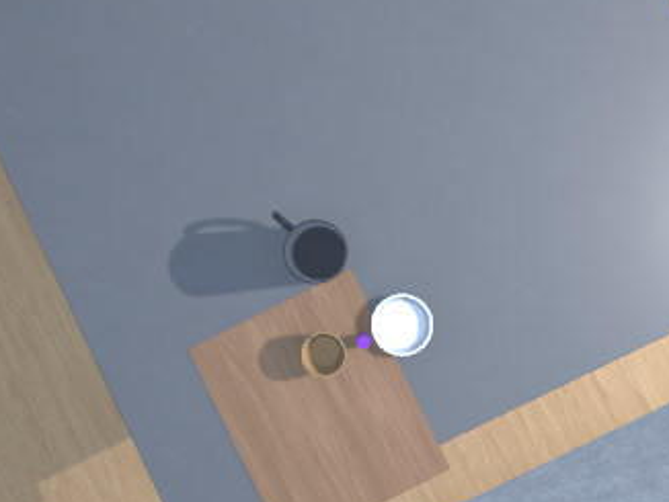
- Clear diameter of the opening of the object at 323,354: 5.4 centimeters
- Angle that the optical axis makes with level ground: 88 deg
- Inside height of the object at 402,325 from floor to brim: 1.2 centimeters
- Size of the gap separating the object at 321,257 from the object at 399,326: 6.5 centimeters
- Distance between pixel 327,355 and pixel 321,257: 13.1 centimeters
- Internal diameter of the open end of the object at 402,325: 7.3 centimeters
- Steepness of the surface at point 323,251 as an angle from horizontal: 0 deg
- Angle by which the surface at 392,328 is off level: 1 deg
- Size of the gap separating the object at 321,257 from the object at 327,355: 6.3 centimeters
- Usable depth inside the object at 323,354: 3.9 centimeters
